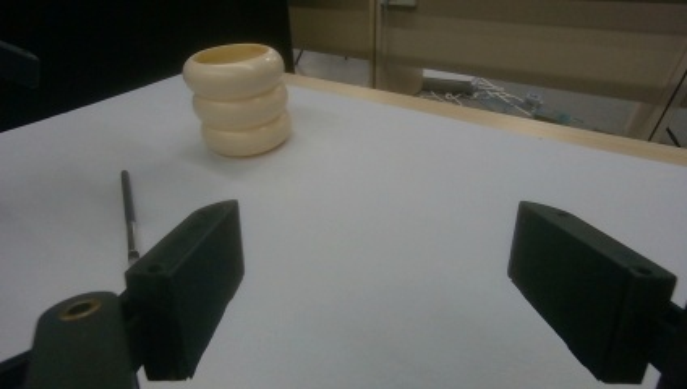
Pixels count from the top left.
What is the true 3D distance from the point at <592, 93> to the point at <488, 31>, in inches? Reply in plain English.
About 18.1 inches apart.
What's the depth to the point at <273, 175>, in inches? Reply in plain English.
I'd say 13.8 inches.
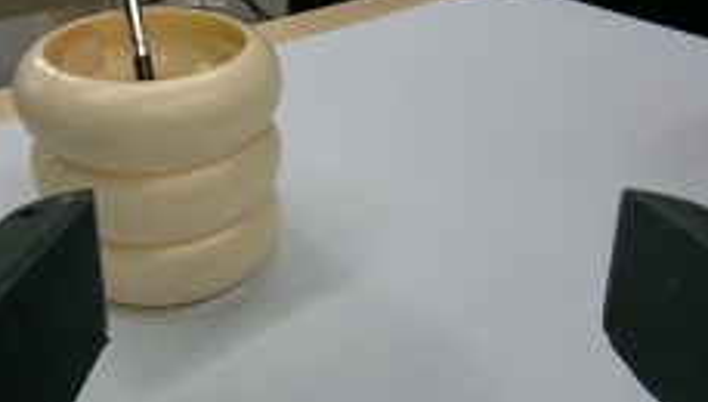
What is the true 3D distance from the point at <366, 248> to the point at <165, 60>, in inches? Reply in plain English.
About 4.9 inches apart.
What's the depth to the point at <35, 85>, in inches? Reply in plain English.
I'd say 8.9 inches.
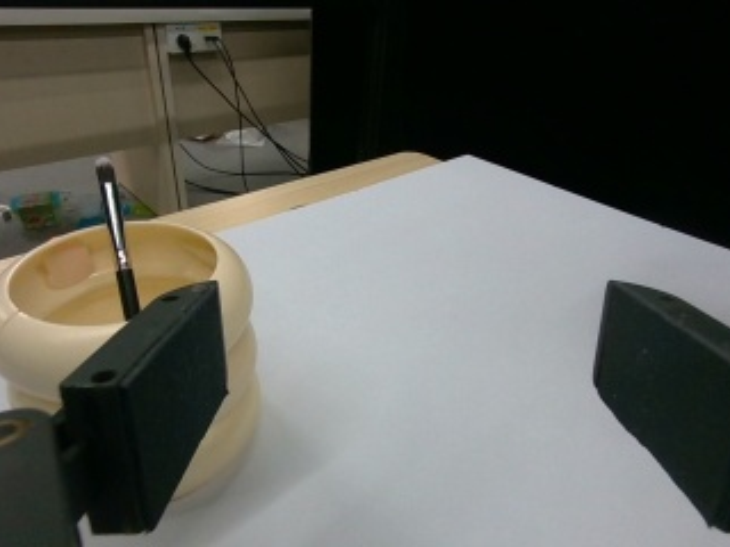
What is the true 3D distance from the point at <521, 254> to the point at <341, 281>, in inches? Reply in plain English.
About 6.6 inches apart.
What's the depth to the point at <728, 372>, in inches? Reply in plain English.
I'd say 2.7 inches.
